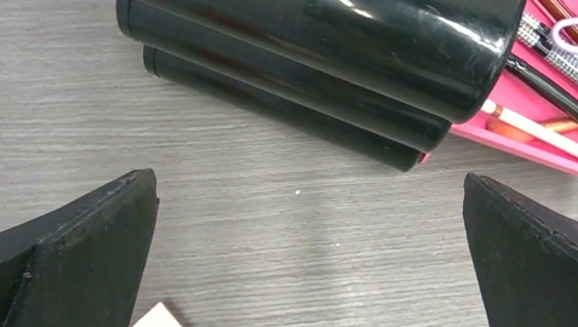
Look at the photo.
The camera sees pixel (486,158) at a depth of 38 cm.
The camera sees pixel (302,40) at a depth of 21 cm.
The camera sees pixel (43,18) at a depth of 40 cm.
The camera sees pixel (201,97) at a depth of 39 cm.
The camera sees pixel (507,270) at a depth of 12 cm.
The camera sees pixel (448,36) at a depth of 20 cm.
